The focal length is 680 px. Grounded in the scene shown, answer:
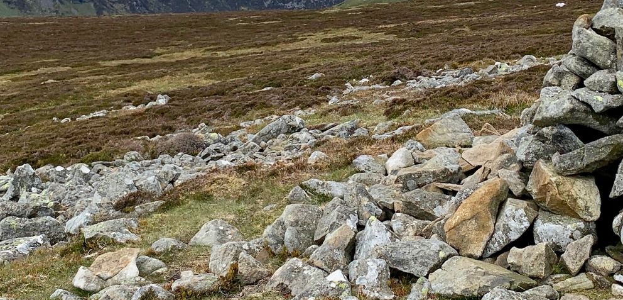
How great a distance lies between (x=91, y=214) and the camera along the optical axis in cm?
2348

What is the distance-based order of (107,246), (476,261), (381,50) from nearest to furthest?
1. (476,261)
2. (107,246)
3. (381,50)

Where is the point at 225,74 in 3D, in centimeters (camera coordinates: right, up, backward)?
(-803, 720, -6569)

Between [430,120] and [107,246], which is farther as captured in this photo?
[430,120]

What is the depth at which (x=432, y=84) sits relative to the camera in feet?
142

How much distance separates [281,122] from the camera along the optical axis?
3457 cm

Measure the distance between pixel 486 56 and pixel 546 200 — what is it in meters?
38.0

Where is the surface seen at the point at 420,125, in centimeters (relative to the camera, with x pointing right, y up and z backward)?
(486, 109, -2997)

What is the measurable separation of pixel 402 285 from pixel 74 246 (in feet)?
34.6

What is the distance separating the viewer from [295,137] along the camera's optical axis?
32554 millimetres

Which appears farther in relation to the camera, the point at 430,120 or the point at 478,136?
the point at 430,120

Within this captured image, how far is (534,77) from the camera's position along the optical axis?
38.7m

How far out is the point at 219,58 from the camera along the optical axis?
255 ft

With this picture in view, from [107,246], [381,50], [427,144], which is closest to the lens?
[107,246]

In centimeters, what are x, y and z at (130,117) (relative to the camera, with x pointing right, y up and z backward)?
(-1176, 217, -4640)

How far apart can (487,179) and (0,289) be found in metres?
12.6

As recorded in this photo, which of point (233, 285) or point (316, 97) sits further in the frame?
point (316, 97)

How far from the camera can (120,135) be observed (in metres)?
40.6

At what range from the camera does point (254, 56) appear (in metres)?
77.7

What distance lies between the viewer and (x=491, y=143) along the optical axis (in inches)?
784

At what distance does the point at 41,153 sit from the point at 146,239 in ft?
64.9

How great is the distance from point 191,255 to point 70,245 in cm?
423

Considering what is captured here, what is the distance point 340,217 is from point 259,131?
1828 cm
